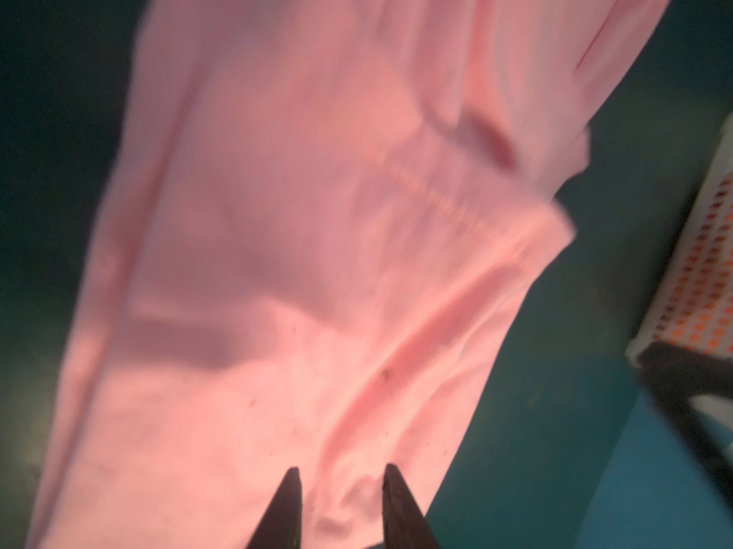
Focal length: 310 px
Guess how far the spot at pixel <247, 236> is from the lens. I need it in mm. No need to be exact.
around 108 millimeters
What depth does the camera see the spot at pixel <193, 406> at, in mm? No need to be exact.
around 113 millimeters
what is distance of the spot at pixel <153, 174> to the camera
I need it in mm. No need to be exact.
around 93 millimeters
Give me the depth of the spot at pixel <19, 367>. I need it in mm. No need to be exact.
around 88 millimeters
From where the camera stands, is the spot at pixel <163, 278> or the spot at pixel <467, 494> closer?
the spot at pixel <163, 278>
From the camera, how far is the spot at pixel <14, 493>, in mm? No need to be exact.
around 95 millimeters
